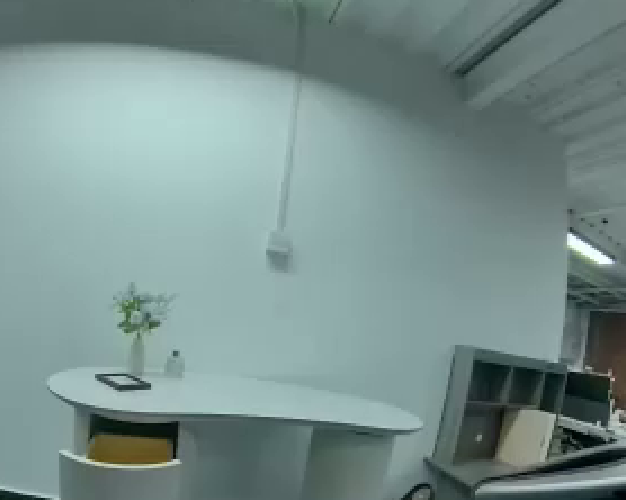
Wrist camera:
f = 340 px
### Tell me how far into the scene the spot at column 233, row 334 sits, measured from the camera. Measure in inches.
52.6 inches.

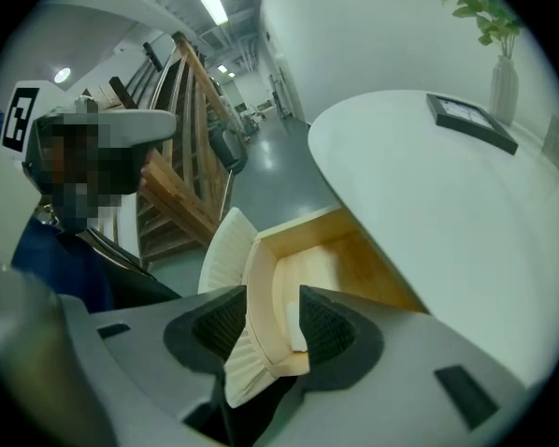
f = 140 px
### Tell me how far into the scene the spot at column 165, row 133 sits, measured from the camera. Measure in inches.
3.5 inches.

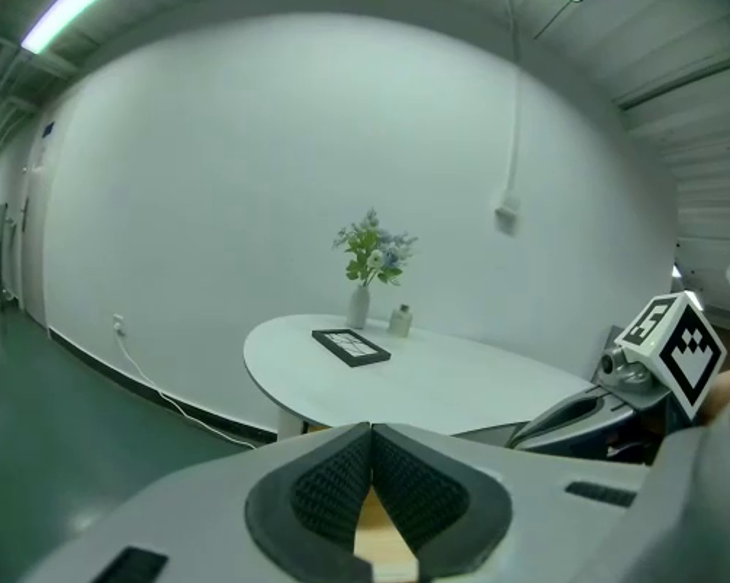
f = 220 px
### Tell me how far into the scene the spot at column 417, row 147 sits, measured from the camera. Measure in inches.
30.7 inches.

